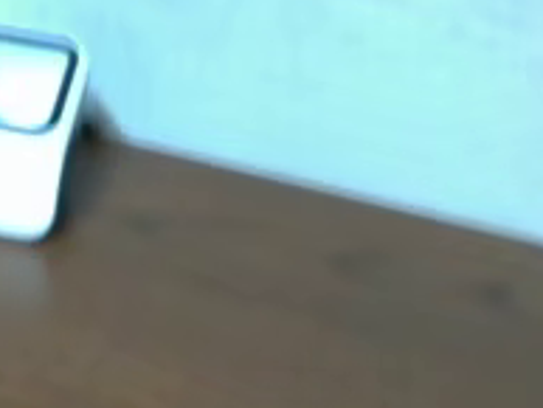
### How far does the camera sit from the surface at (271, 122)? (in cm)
~66.3 cm

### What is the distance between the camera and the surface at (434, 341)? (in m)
~0.552 m

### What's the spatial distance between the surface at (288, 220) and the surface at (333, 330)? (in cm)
~11.4 cm

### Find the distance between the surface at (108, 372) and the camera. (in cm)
~46.5 cm

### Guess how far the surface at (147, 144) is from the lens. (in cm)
~68.3 cm

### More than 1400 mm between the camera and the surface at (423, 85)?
Nope

